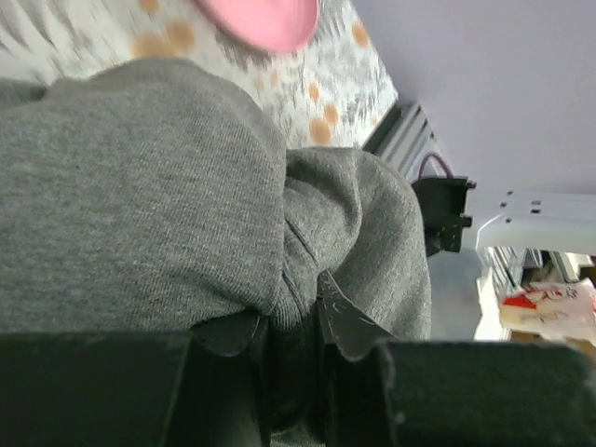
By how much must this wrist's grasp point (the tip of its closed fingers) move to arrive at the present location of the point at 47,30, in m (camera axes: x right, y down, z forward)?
(-0.193, -0.172, 0.129)

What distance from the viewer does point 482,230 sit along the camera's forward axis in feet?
1.330

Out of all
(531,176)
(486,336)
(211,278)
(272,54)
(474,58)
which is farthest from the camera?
(486,336)

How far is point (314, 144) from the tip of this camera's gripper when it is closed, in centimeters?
34.7

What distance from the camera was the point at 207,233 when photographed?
8.8 cm

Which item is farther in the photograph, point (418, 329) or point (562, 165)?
point (562, 165)

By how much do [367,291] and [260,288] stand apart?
2.14 inches

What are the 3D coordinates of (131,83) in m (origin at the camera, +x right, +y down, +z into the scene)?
(-0.053, -0.046, 0.114)

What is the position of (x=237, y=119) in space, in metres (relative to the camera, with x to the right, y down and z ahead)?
(-0.019, -0.032, 0.110)

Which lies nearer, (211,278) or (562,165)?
(211,278)

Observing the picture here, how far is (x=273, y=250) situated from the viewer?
9.5 centimetres

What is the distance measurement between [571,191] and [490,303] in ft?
0.955

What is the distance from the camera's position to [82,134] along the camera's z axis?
93 millimetres

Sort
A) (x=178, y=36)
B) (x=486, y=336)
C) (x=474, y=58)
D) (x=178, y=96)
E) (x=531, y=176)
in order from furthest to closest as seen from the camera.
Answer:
1. (x=486, y=336)
2. (x=531, y=176)
3. (x=474, y=58)
4. (x=178, y=36)
5. (x=178, y=96)

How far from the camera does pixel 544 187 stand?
661 mm

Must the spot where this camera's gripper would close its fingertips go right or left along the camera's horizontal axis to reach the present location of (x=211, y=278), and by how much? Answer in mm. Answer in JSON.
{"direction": "left", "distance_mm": 19}

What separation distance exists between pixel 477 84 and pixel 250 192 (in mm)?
639

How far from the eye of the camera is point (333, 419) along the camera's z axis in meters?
0.074

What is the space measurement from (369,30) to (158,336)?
26.89 inches

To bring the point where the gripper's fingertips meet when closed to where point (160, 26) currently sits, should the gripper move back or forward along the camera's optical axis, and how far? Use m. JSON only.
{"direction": "forward", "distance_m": 0.194}

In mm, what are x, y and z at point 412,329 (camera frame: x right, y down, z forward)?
(44, 40, 141)

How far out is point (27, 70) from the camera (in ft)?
0.873

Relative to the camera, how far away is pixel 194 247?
86mm

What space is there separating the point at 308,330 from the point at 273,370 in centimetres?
1.4

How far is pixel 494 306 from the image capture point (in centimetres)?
81.2

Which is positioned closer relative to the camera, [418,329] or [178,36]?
[418,329]

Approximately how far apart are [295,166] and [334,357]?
87 millimetres
